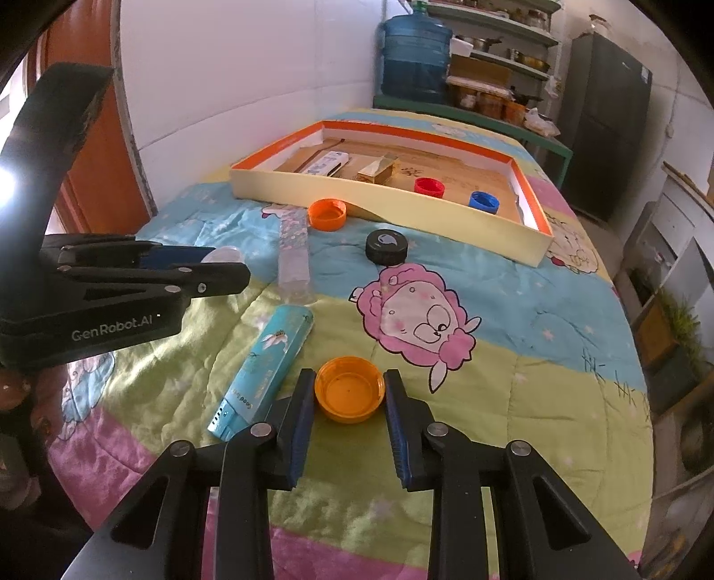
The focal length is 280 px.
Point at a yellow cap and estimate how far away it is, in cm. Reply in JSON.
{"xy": [349, 388], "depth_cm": 11.9}
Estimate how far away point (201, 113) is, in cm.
25.2
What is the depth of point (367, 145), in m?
0.359
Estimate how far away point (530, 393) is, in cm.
12.4
